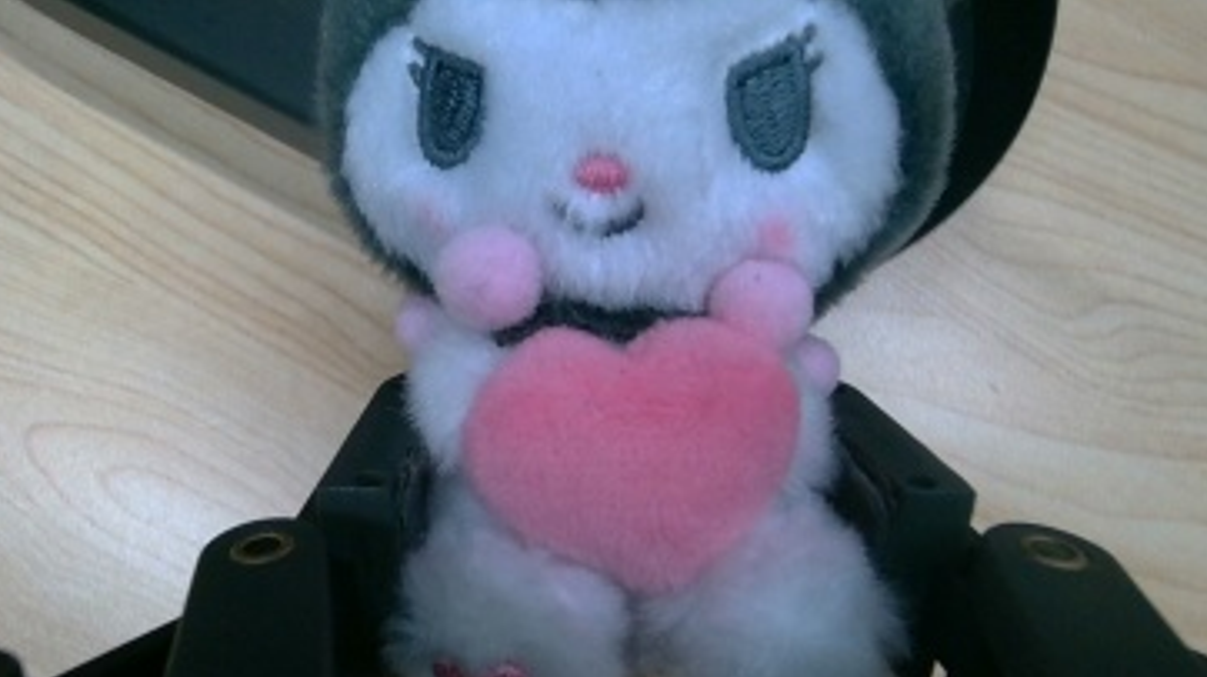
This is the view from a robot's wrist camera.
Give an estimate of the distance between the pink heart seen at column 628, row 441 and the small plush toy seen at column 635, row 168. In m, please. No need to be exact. About 0.02 m
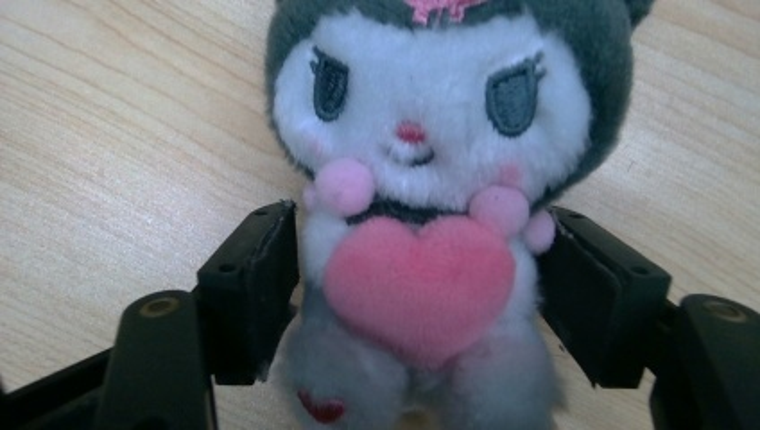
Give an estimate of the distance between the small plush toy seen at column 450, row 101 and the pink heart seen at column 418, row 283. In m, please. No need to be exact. About 0.03 m
